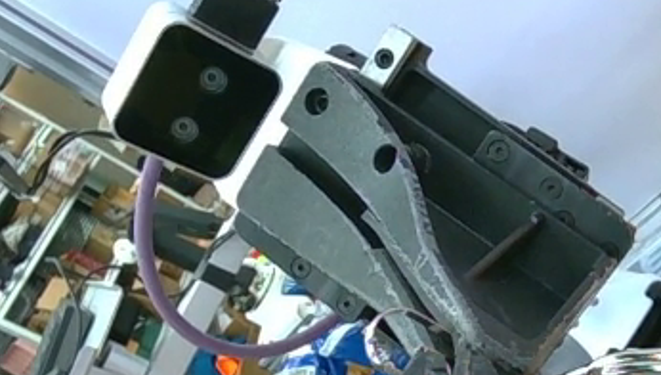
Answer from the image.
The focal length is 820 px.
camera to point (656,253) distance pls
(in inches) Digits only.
27.5
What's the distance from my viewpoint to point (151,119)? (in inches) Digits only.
10.2
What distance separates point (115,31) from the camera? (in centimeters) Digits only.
73.4
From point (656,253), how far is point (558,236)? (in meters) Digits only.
0.538
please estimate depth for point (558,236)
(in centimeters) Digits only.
21.4
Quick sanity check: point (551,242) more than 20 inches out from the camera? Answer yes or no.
no
